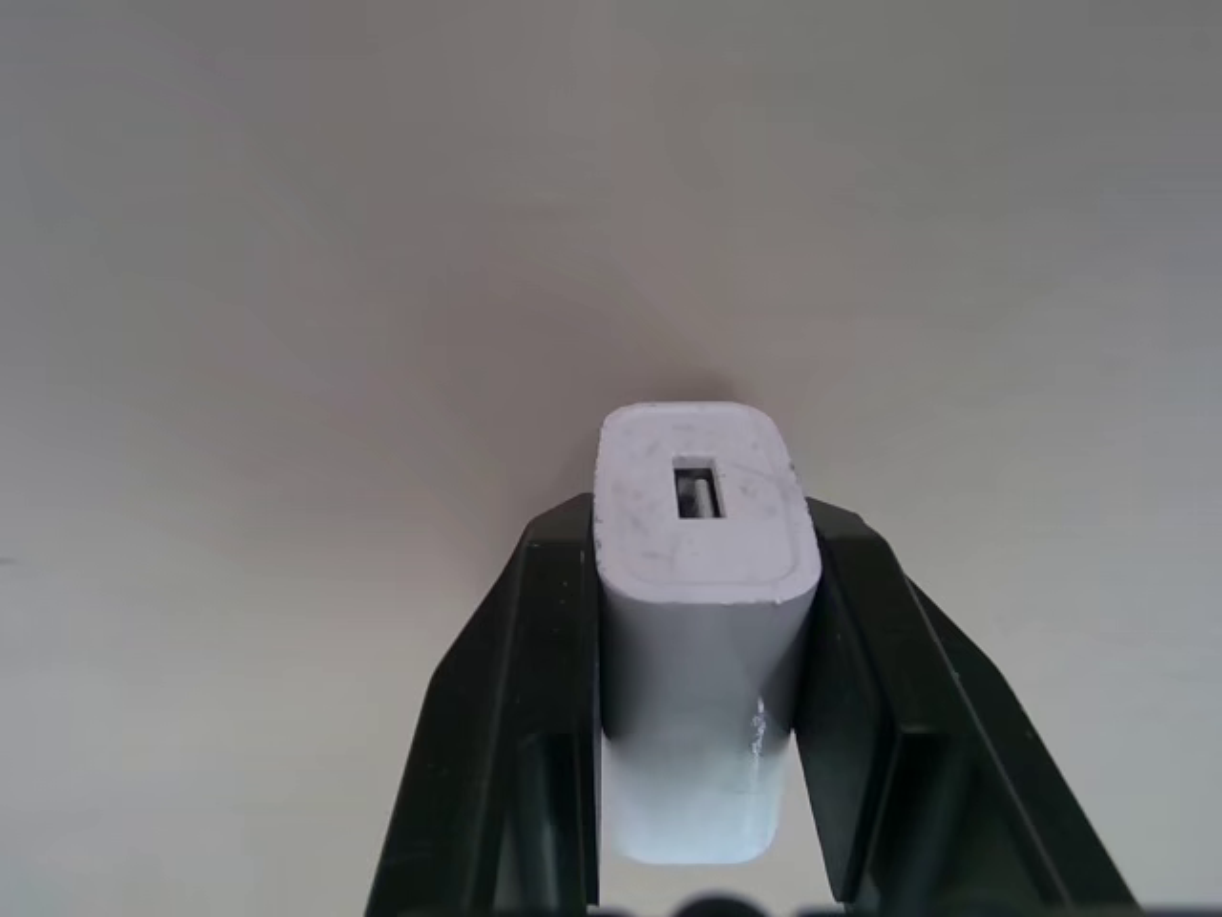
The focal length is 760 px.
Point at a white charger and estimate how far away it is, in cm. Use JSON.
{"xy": [699, 631], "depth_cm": 7.1}
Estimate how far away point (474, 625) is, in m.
0.070
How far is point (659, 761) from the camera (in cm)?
8.3
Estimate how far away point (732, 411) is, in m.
0.089
